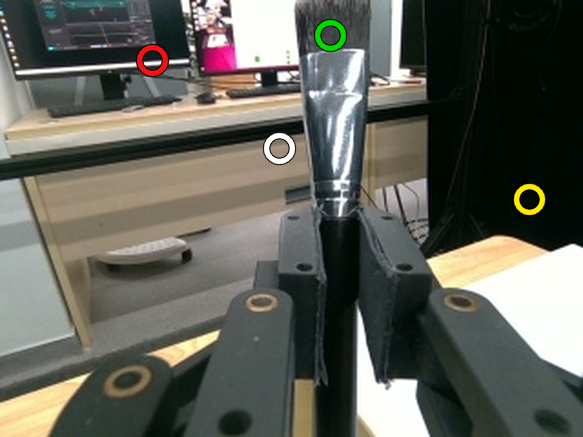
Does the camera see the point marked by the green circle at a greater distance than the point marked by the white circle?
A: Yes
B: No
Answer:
B
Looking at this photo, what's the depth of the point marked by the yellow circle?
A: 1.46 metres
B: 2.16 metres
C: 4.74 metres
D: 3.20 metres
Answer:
A
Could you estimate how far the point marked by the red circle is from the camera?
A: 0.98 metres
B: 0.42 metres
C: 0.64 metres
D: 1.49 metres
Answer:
D
